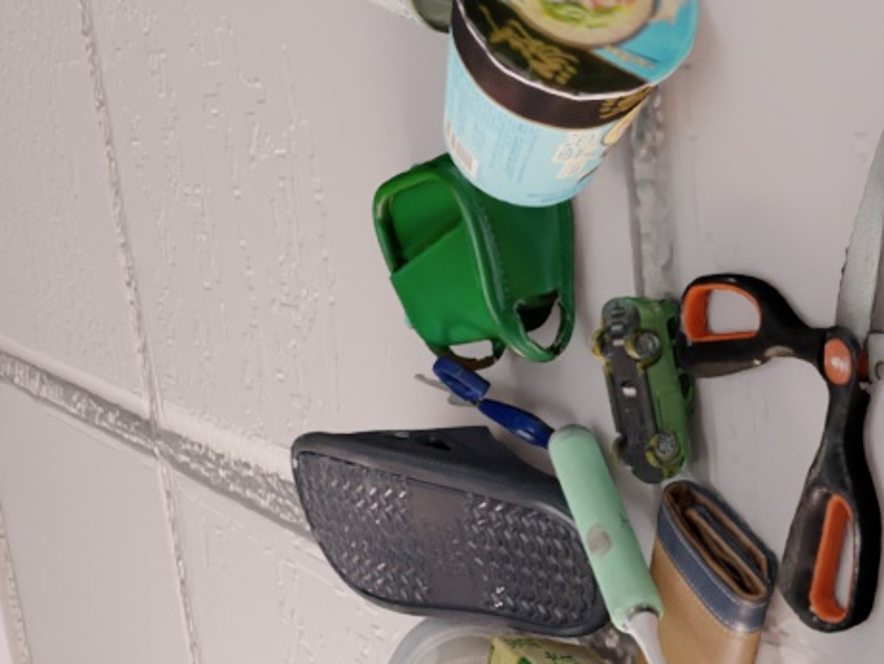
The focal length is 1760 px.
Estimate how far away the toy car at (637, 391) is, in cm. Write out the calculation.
Opposite edges: (628, 296), (664, 482)
Physical span parallel to the image plane ≈ 9.1 cm
Apparent span = √((664 − 628)² + (482 − 296)²) = 189 px
Depth = focal length × physical span / apparent span = 1760 × 9.1 / 189 = 84.7 cm
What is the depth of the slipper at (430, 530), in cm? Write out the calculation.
Opposite edges: (292, 446), (608, 625)
Physical span parallel to the image plane ≈ 21.2 cm
Apparent span = √((608 − 292)² + (625 − 446)²) = 363 px
Depth = focal length × physical span / apparent span = 1760 × 21.2 / 363 = 102.8 cm
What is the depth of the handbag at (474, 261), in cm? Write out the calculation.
Opposite edges: (445, 154), (445, 355)
Physical span parallel to the image plane ≈ 10.8 cm
Apparent span = 355 − 154 = 201 px
Depth = focal length × physical span / apparent span = 1760 × 10.8 / 201 = 94.6 cm
